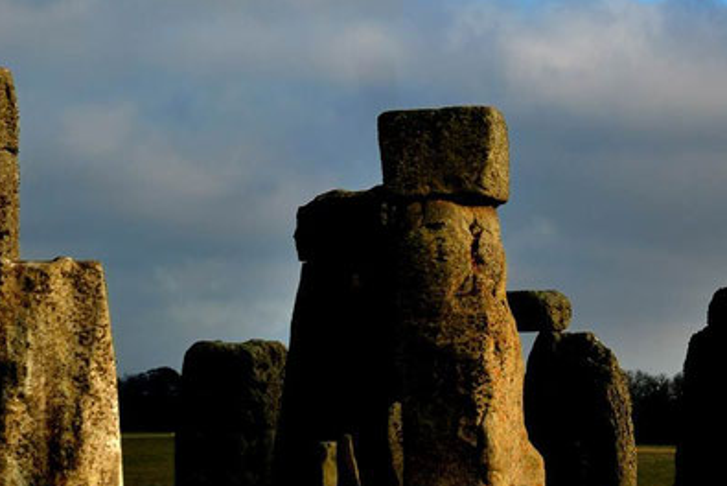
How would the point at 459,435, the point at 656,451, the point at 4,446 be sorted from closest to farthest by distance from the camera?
1. the point at 4,446
2. the point at 459,435
3. the point at 656,451

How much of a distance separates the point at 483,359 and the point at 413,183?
2034 mm

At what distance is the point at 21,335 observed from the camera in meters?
12.8

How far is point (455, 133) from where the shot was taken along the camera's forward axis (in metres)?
20.1

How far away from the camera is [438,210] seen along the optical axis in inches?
792

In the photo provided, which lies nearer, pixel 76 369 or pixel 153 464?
pixel 76 369

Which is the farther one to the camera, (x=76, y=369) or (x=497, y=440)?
(x=497, y=440)

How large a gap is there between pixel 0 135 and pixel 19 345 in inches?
210

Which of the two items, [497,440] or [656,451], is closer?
[497,440]

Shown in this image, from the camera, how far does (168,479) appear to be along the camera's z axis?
4338 centimetres

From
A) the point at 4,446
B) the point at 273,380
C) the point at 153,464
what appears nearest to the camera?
the point at 4,446

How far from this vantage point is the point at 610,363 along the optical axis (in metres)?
27.4

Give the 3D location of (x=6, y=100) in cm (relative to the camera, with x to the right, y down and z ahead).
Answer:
(-336, -134, 1790)

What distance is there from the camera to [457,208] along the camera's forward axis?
20.2m

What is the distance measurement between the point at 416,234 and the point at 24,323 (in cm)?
776

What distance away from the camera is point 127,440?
5341 cm

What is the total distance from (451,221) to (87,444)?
7.93 m

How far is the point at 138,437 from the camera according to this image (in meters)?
55.7

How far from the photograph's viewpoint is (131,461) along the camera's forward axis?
47806 mm

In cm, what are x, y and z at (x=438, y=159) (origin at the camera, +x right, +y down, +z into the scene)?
(80, -89, 2015)

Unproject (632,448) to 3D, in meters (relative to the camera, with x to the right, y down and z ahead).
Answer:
(3.85, 2.94, 26.99)

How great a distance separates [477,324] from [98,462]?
7551mm

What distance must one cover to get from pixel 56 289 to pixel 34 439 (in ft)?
3.40
